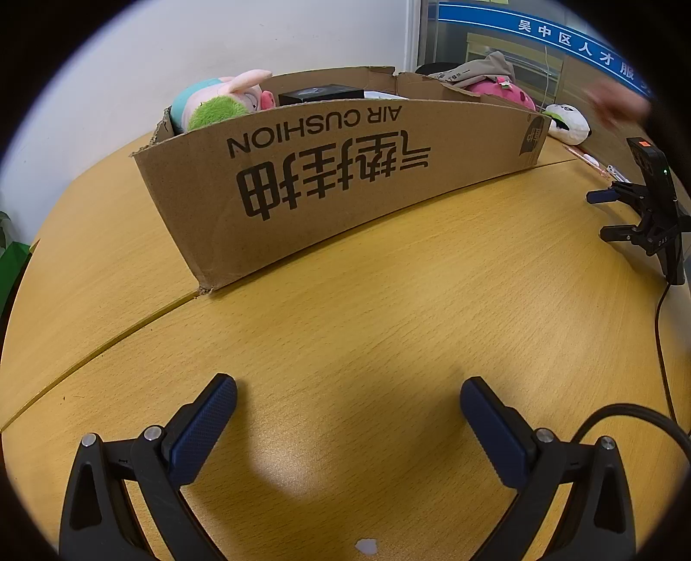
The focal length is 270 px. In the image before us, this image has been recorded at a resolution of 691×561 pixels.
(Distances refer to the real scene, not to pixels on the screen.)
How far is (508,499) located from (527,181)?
1.102 feet

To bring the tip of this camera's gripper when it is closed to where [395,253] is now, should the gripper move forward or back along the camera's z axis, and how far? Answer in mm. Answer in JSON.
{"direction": "forward", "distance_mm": 41}

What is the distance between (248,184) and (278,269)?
0.064 m

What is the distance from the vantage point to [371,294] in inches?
5.97

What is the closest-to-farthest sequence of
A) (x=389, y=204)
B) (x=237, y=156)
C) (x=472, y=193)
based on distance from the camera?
(x=237, y=156) → (x=389, y=204) → (x=472, y=193)

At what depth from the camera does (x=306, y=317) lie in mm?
143

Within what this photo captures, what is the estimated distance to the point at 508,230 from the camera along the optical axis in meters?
0.190

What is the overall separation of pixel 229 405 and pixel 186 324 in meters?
0.065

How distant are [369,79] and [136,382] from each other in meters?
0.558

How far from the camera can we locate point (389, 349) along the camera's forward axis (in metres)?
0.131

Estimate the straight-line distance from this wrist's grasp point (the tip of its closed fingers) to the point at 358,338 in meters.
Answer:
0.017

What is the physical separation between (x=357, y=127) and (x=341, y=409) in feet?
0.454

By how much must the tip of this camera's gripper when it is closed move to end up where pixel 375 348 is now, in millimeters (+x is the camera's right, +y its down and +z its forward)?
(15, -10, 2)

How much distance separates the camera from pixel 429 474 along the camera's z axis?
0.311 ft

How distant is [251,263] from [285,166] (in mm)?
62

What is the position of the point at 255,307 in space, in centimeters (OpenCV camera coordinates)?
(-5.1, 0.5, 14.6)

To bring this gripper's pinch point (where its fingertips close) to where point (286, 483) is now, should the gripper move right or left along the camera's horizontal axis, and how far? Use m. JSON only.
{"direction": "left", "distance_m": 0.025}

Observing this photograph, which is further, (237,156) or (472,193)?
(472,193)

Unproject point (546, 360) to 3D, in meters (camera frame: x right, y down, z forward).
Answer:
(0.121, 0.037, 0.123)

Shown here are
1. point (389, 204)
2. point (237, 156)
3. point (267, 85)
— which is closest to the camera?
point (237, 156)

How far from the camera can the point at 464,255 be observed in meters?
0.171

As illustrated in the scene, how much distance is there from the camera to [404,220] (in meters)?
0.192

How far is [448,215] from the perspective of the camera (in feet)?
0.648

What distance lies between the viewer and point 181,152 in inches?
3.09

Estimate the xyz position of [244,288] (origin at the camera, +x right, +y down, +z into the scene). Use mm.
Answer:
(-62, -7, 155)

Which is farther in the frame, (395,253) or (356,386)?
(395,253)
